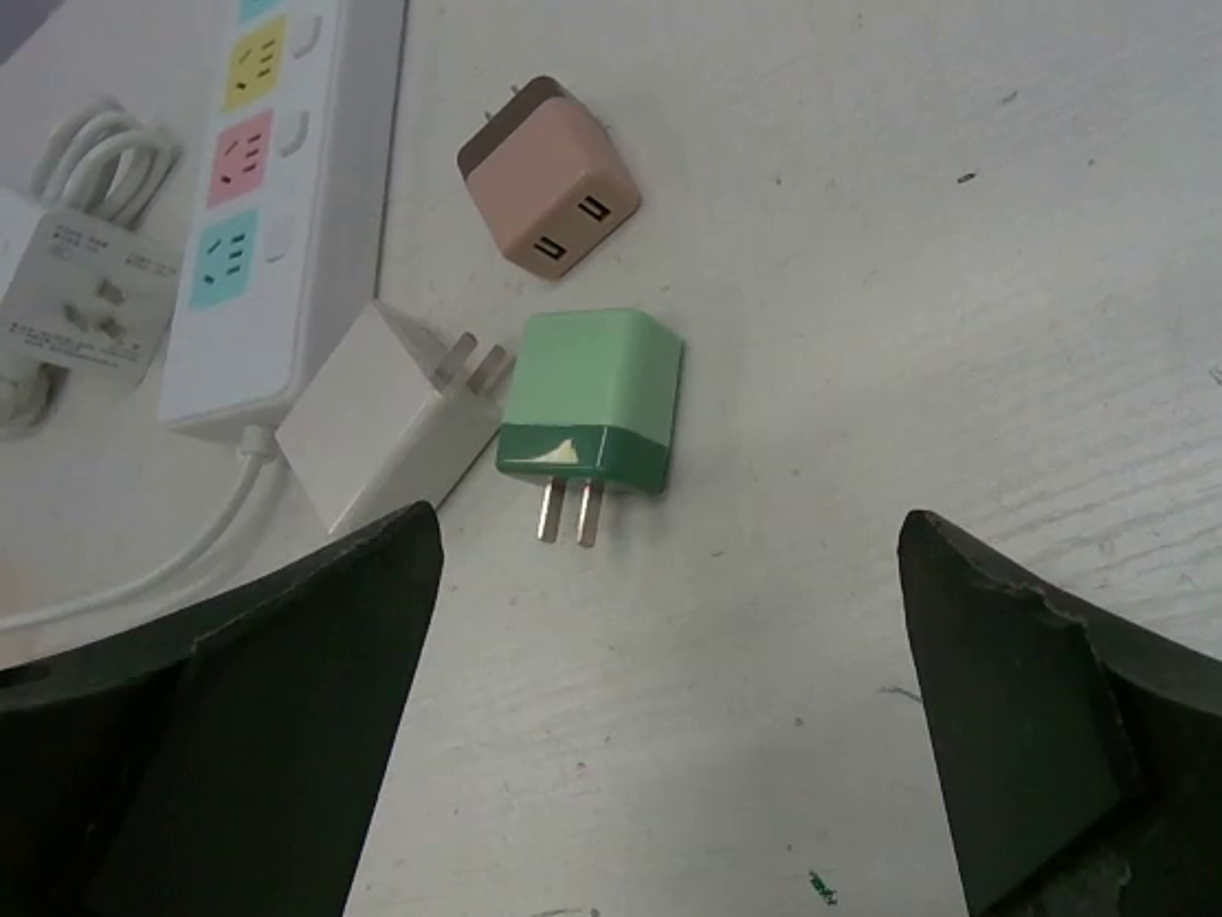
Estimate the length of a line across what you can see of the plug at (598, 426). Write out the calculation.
Real span ~ 4.4 cm
Edges: (506, 415), (672, 436)
Span in pixels = sqrt((672 - 506)**2 + (436 - 415)**2) = 167 px
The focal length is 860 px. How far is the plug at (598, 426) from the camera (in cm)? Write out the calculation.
Depth = focal length * real span / span in pixels = 860 * 4.4 / 167 = 22.7 cm
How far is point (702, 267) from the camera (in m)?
0.24
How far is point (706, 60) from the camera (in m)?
0.26
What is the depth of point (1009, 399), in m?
0.19
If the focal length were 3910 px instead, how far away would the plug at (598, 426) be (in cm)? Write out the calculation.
Depth = focal length * real span / span in pixels = 3910 * 4.4 / 167 = 103.0 cm
